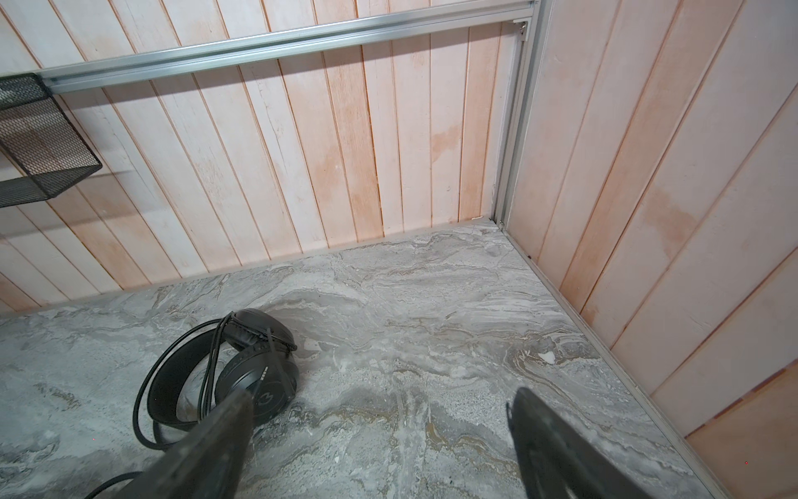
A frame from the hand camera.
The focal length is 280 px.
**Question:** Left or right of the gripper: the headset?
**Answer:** left

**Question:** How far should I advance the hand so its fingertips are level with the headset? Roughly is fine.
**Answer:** 18 cm

